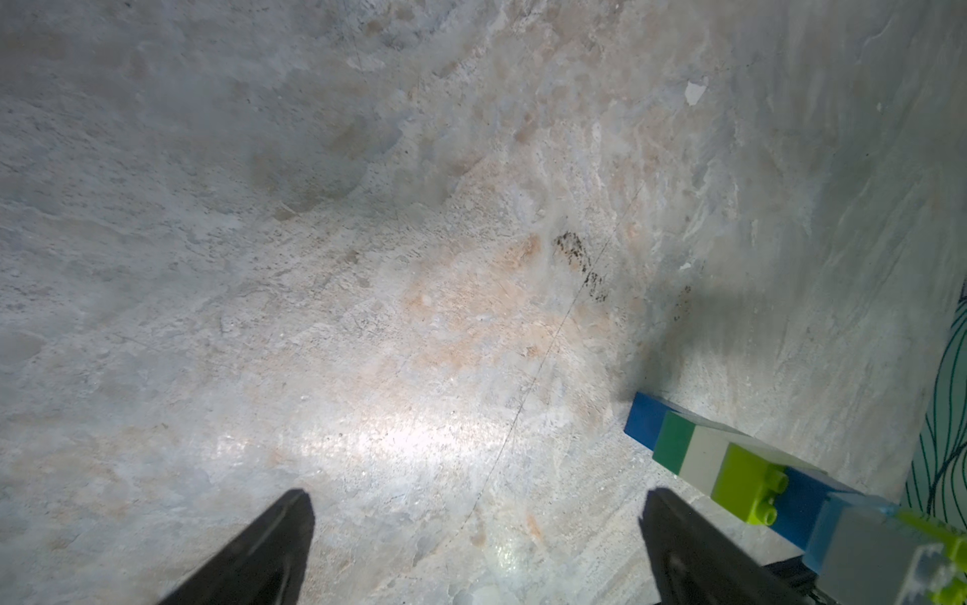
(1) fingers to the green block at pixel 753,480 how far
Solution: About 16.1 cm
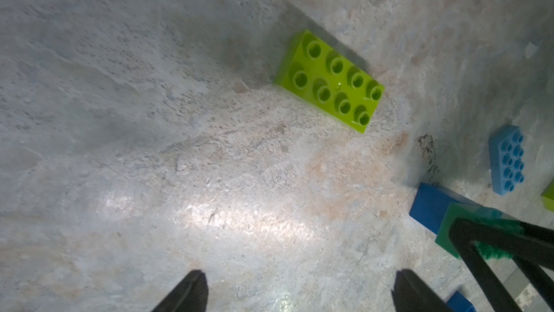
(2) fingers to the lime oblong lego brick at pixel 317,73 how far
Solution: About 9.7 cm
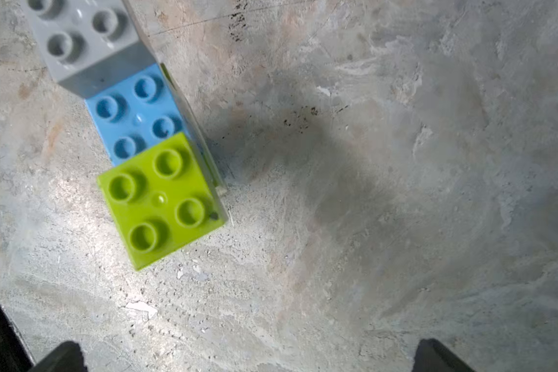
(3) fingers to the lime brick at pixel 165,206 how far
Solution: About 4.9 cm
